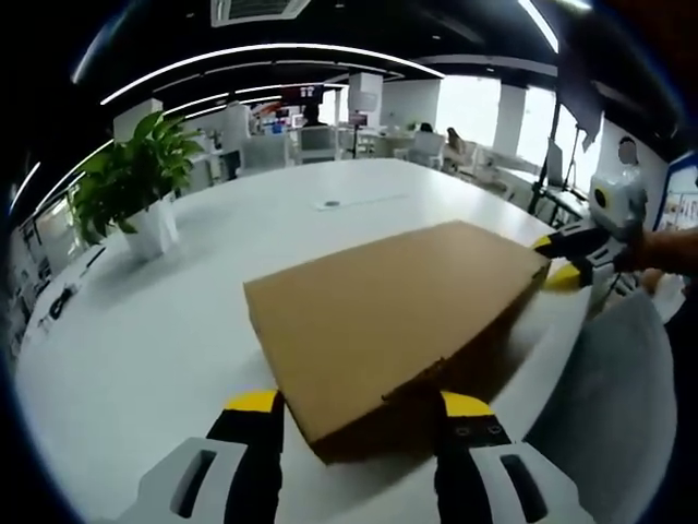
depth of the flat brown cardboard shoe box located at (393, 306) - 0.15 metres
depth of point (497, 115) - 2.90 metres
depth of point (333, 365) - 0.11 metres
depth of point (424, 156) - 2.52 metres
depth of point (231, 147) - 1.86 metres
